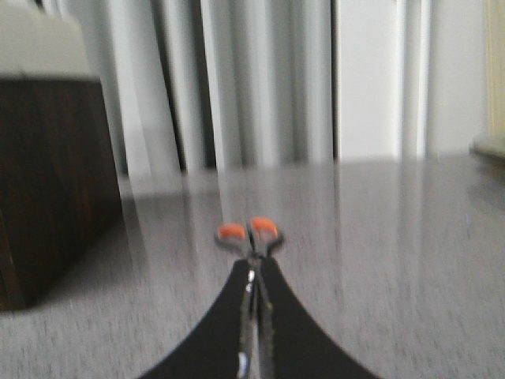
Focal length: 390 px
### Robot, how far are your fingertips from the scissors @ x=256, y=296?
Approximately 2.8cm

